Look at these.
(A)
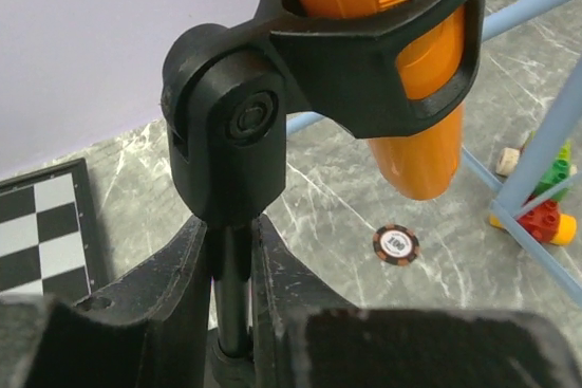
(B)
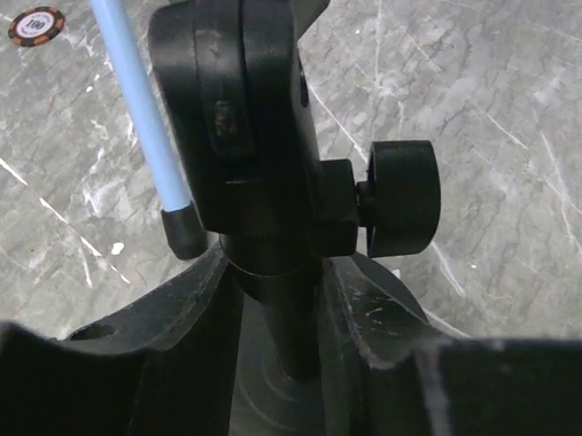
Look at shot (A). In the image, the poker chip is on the right.
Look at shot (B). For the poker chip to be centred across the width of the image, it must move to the right.
